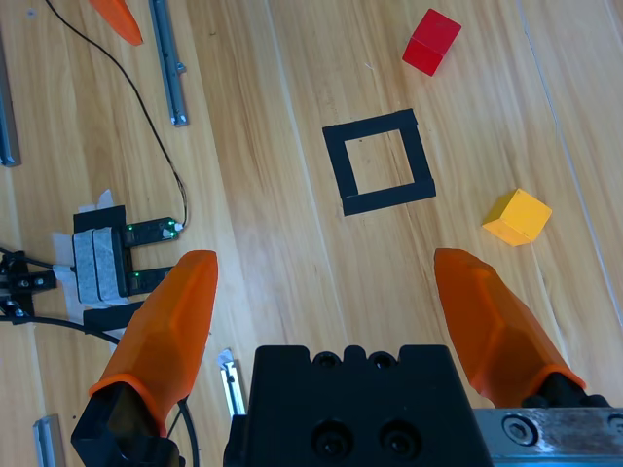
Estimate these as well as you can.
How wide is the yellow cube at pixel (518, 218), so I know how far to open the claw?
roughly 49 millimeters

